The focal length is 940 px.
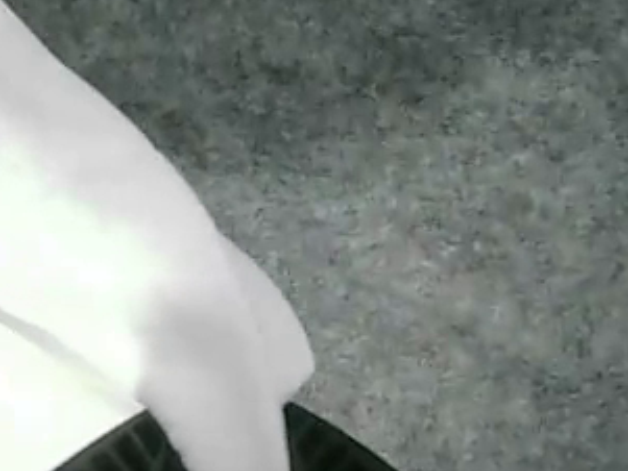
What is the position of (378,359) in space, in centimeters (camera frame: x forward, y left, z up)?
(22.3, -1.5, -3.0)

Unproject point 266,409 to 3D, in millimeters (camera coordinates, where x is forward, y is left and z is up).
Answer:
(130, 7, -24)

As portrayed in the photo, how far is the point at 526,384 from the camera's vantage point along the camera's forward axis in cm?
22.5

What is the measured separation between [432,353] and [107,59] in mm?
100

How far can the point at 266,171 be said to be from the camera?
0.212m

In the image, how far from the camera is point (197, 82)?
0.207 m

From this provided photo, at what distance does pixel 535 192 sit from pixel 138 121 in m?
0.090

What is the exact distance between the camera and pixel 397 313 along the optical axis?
0.723 feet

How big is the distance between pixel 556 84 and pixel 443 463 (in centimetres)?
9.5

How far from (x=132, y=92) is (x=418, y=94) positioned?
0.063m

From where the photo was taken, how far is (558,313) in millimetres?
220

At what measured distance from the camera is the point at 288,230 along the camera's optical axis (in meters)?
0.215

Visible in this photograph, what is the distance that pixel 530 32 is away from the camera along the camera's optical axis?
20.4 cm

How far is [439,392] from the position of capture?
0.740 feet

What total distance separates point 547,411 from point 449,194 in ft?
0.196

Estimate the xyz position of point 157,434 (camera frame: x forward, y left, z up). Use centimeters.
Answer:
(12.3, 2.1, -2.6)

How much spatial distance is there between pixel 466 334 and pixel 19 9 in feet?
0.407

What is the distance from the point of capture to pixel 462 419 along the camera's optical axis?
0.228 metres
